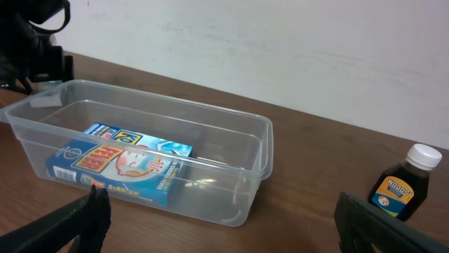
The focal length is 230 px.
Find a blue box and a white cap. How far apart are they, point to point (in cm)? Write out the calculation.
Blue box: pixel (136, 175), depth: about 26.9 cm
White cap: pixel (424, 157), depth: about 26.7 cm
Difference in the image plane: about 34.2 cm
Depth difference = 26.9 - 26.7 = 0.2 cm
Straight-line distance = sqrt(difference in the image plane^2 + depth difference^2) = sqrt(34.2^2 + 0.2^2) = 34.2 cm
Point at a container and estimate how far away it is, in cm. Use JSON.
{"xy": [228, 134], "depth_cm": 35.2}
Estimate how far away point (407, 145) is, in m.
0.510
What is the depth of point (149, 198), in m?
0.269
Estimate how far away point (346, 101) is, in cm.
54.6
